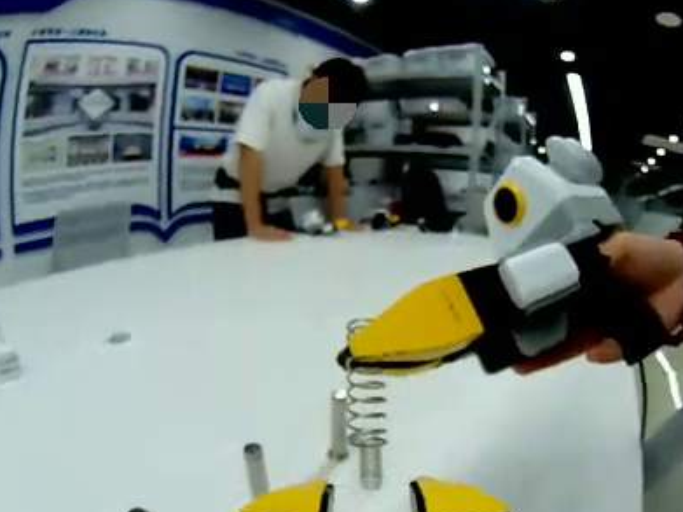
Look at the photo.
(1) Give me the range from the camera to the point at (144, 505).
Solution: It's roughly 18.2 centimetres from the lens.
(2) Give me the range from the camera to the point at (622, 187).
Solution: It's roughly 415.9 centimetres from the lens.
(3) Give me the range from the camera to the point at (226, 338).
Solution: It's roughly 46.4 centimetres from the lens.
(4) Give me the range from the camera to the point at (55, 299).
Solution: It's roughly 58.8 centimetres from the lens.
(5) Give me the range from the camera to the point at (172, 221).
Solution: It's roughly 224.5 centimetres from the lens.
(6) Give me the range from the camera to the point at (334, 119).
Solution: It's roughly 136.8 centimetres from the lens.
